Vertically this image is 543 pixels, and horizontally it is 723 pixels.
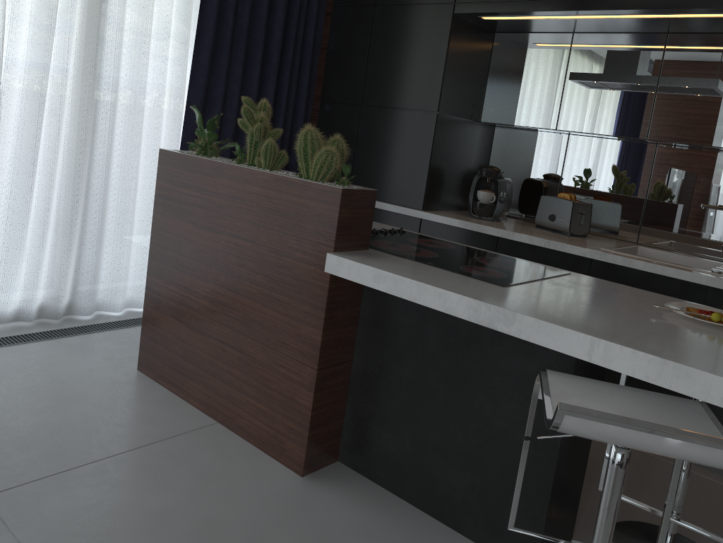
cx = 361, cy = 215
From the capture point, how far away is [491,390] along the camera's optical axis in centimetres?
181

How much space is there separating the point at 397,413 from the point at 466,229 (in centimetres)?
155

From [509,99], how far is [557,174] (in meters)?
0.54

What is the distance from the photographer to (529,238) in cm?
312

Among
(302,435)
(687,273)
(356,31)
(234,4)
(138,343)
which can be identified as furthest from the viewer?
(356,31)

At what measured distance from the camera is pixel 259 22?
3.66 m

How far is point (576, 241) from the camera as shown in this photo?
10.4 ft

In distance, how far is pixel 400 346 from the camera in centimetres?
201

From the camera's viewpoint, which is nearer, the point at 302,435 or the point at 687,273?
the point at 302,435

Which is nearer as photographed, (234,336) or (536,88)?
(234,336)

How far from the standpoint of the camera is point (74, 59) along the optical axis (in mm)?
3010

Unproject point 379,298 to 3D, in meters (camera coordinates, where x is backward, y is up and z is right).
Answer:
(-2.07, -0.27, 0.06)

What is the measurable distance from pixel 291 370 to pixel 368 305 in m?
0.34

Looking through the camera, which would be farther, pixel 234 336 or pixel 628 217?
pixel 628 217

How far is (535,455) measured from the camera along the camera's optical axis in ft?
5.64

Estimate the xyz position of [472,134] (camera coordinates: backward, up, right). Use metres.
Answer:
(-3.84, 0.50, 0.68)

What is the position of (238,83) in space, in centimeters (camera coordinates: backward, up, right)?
(-362, 77, -72)

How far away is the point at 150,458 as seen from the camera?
2039mm

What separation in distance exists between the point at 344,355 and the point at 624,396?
3.14ft

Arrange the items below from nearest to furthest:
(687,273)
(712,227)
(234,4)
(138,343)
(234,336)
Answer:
(234,336) < (687,273) < (138,343) < (712,227) < (234,4)

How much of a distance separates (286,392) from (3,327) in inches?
66.5

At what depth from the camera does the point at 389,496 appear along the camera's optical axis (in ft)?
6.62

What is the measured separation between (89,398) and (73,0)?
1.80 m
